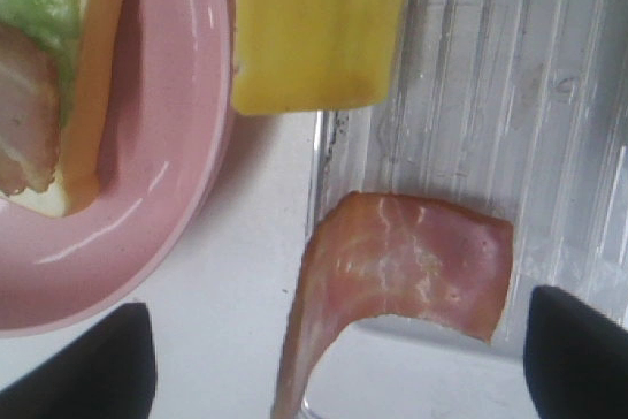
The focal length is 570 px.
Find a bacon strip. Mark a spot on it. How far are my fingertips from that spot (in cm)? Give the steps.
Where the fingertips would meet: pixel (331, 336), depth ≈ 12.0 cm
Bacon strip: pixel (9, 75), depth ≈ 17.0 cm
Ahead = object depth - fingertip depth = 17.0 - 12.0 = 5.0 cm
Right of the fingertips ≈ -9.4 cm
Down from the fingertips ≈ -6.4 cm
Distance = √(ahead² + right² + down²) = √(5.0² + (-9.4)² + (-6.4)²) = 12.4 cm
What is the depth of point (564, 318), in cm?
10.3
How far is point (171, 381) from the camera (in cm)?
22.4
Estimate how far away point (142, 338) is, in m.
0.113
